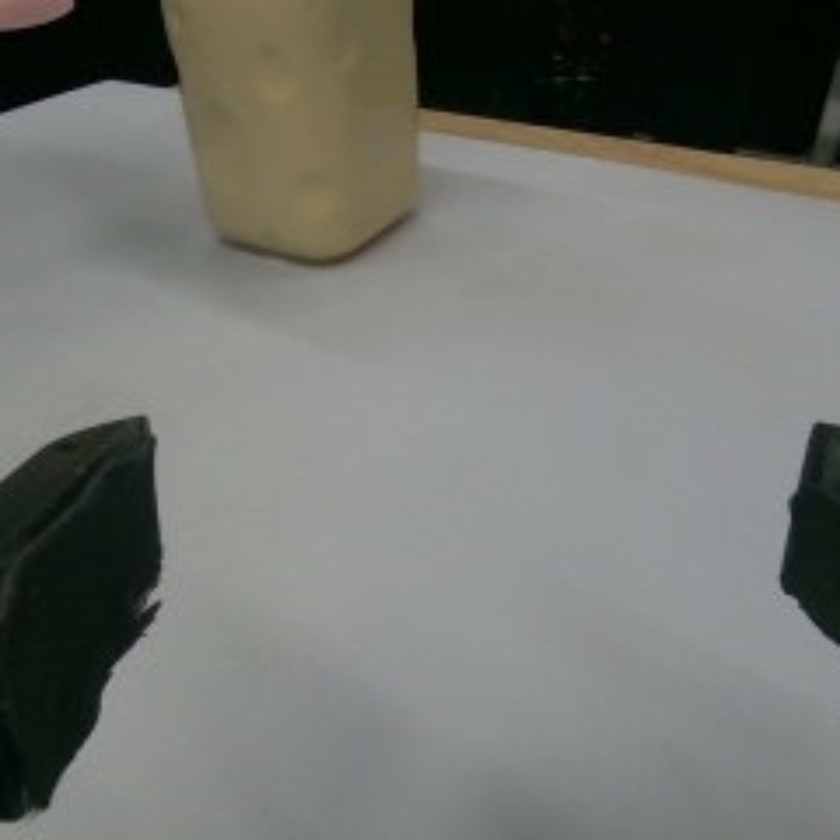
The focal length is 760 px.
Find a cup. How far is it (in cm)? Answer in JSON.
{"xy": [302, 120], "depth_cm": 29.2}
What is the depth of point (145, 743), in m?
0.165
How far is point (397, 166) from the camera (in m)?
0.341
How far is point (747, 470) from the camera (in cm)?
21.8
